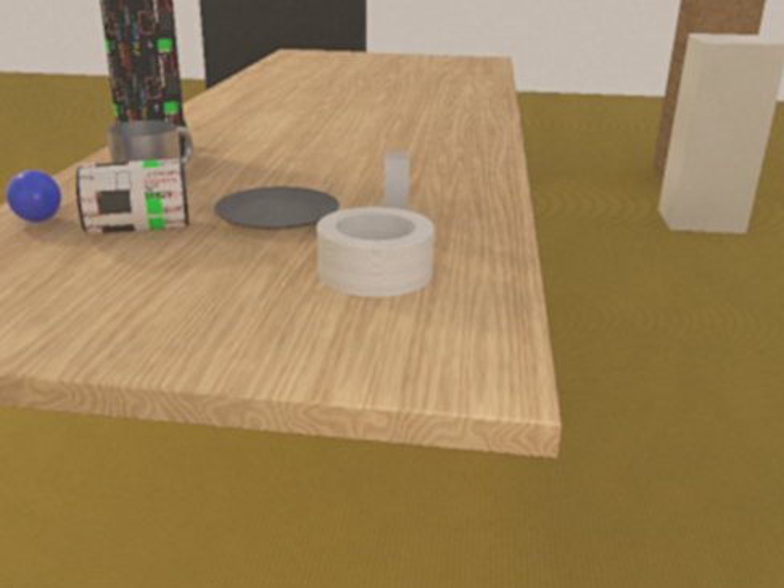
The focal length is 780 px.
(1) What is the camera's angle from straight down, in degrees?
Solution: 65
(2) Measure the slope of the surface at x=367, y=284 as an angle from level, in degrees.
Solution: 90
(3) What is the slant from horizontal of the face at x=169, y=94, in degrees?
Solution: 90
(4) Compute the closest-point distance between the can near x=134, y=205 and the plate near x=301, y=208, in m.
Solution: 0.03
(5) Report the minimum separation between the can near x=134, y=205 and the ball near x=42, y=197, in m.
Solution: 0.03
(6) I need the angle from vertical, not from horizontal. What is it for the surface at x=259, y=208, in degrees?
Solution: 89
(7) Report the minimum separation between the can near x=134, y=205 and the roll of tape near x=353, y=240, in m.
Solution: 0.16
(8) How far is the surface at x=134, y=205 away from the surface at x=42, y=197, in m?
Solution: 0.12
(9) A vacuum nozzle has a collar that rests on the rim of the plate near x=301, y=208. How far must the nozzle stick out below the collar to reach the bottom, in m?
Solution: 0.01
